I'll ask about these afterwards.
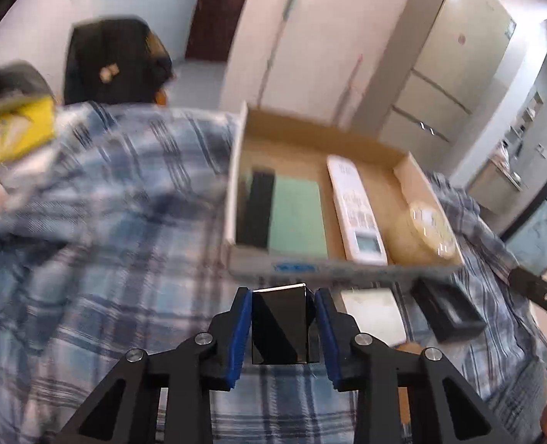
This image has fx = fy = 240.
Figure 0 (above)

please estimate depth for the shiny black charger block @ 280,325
10.2 cm
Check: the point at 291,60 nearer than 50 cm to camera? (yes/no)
no
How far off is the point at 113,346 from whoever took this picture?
10.3 cm
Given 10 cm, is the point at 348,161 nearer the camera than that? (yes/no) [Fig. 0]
no
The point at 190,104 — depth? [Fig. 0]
198.8 cm
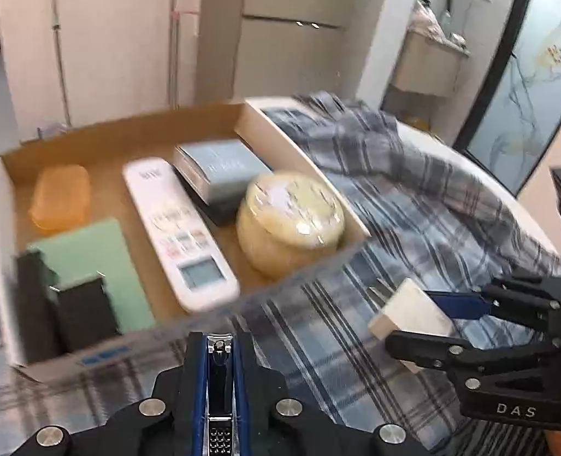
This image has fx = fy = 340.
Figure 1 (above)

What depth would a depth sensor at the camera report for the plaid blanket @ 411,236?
29.8 cm
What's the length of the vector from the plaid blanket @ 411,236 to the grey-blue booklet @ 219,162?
18.4 cm
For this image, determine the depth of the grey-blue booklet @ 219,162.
24.7 cm
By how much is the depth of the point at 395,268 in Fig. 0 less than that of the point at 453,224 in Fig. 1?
19.1 cm
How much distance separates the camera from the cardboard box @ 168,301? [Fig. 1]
20.0 cm
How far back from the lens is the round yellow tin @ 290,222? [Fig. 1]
21.4 cm
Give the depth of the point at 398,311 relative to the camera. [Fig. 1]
19.8 cm
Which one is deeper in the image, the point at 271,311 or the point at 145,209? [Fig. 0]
the point at 145,209
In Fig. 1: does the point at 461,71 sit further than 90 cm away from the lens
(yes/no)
yes
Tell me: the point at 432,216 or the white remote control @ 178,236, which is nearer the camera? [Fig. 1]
the white remote control @ 178,236
